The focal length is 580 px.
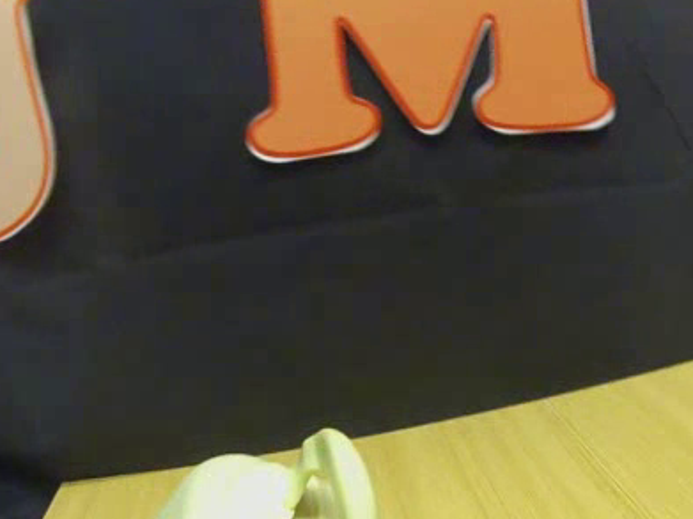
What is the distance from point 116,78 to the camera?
0.33 m

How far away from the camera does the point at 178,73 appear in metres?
0.33

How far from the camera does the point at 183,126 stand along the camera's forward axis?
13.67 inches

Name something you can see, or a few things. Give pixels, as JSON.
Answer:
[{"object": "bench", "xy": [601, 495]}]

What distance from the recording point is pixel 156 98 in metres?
0.34
